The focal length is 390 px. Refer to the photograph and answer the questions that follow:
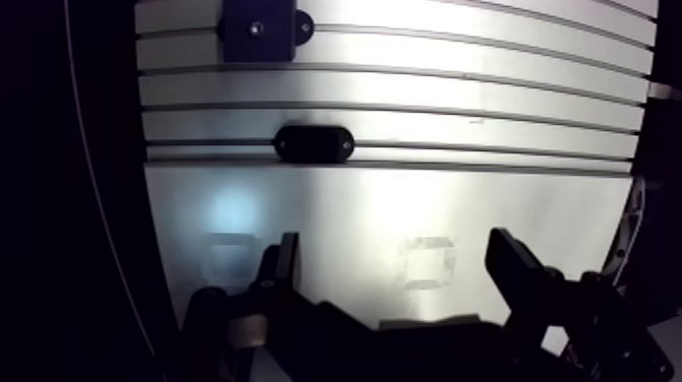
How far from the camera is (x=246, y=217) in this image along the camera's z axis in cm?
54.4

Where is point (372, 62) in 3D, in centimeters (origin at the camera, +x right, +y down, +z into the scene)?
(5.8, -16.6, 46.6)

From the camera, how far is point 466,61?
0.47 meters

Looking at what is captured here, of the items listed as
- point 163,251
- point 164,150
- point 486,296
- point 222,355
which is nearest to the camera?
point 222,355

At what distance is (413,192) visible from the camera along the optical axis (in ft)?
1.75

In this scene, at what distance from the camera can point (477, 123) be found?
501mm

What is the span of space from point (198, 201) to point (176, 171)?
54 millimetres

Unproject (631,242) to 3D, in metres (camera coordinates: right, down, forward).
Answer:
(0.573, 0.089, 0.561)

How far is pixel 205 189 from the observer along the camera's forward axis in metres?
0.52

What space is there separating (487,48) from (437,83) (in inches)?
3.40

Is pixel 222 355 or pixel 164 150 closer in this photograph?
pixel 222 355

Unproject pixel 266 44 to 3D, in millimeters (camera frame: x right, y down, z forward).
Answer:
(-64, -160, 390)

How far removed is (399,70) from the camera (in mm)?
477

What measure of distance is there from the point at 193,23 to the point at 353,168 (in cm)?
28.4

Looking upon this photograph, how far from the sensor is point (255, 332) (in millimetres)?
125

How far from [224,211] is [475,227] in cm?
37.0

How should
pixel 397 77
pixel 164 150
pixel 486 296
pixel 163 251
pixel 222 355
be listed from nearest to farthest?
pixel 222 355, pixel 397 77, pixel 164 150, pixel 163 251, pixel 486 296

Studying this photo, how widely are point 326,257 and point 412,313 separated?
7.44 inches

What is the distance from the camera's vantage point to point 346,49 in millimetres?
459

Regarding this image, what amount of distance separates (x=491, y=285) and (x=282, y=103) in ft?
1.46

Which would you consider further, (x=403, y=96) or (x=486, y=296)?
(x=486, y=296)

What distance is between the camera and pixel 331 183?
0.53 meters

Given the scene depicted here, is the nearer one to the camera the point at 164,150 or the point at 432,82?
the point at 432,82
